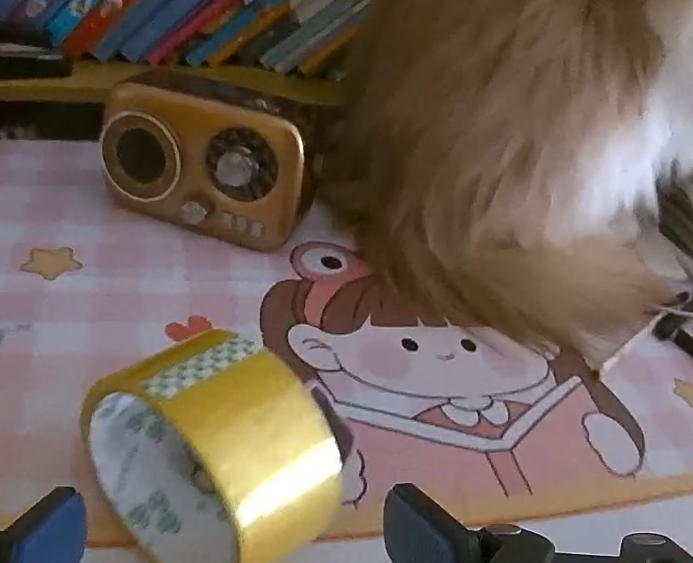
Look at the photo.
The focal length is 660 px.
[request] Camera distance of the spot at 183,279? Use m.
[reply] 0.36m.
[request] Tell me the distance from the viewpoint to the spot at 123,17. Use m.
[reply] 0.53m.
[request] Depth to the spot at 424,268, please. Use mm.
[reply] 401mm.
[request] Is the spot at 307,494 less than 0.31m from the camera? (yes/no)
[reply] Yes.
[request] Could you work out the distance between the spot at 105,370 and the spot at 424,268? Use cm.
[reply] 20cm.
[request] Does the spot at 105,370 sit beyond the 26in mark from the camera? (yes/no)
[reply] No.
